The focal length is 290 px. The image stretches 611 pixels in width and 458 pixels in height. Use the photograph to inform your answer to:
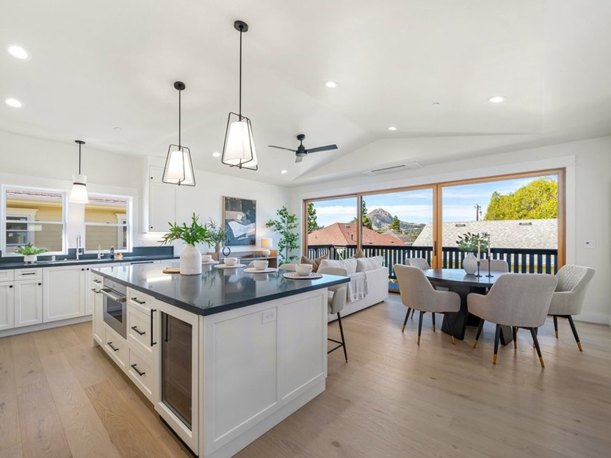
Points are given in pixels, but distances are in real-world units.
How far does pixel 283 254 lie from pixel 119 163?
4.36 meters

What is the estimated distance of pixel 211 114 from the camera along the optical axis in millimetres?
4068

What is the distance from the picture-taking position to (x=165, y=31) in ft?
8.11

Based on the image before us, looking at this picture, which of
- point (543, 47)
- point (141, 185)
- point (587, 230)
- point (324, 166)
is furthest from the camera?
point (324, 166)

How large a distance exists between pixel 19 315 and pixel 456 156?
6.87m

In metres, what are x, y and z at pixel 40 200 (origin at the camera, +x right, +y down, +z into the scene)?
(-4.05, -0.44, 4.30)

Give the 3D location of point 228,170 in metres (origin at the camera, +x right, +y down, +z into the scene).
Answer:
(-1.72, -1.28, 6.33)

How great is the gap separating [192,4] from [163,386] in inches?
109

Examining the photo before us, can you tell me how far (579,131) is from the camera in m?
3.92

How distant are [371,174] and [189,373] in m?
5.49

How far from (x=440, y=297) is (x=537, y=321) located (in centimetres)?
87

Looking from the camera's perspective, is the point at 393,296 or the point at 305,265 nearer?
the point at 305,265

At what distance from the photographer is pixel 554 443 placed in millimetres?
1737

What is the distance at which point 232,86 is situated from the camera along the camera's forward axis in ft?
11.3

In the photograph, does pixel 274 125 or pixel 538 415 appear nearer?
pixel 538 415

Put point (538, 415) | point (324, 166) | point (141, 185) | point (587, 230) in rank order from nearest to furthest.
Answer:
point (538, 415), point (587, 230), point (141, 185), point (324, 166)

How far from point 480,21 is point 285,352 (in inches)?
109

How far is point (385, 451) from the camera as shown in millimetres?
1668

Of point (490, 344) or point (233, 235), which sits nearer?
point (490, 344)

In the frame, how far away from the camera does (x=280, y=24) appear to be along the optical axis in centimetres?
237

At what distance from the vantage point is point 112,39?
8.31 ft

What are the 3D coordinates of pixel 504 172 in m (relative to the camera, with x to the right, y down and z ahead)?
(3.29, -0.94, 4.84)

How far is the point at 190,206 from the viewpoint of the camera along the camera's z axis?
5.84m
